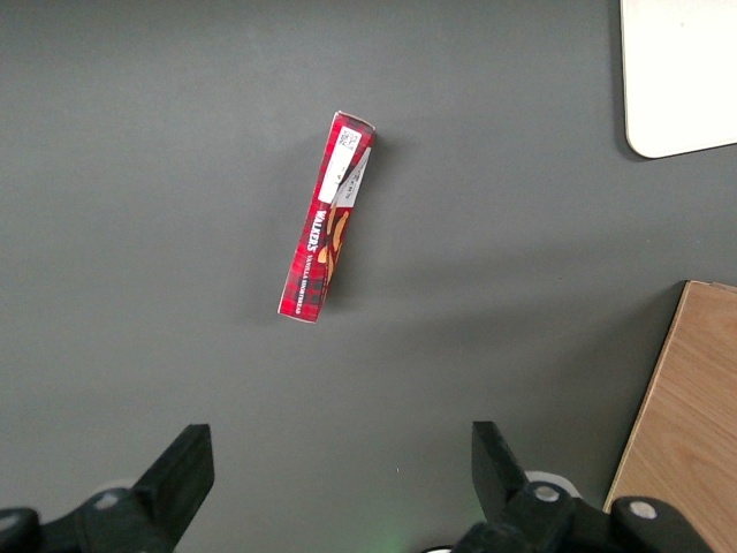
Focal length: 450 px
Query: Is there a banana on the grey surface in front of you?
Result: No, there isn't.
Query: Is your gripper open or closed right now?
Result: The gripper is open, with its two black fingers spread wide apart.
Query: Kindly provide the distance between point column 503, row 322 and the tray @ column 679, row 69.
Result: 13.5 inches.
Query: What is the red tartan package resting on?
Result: A plain grey surface.
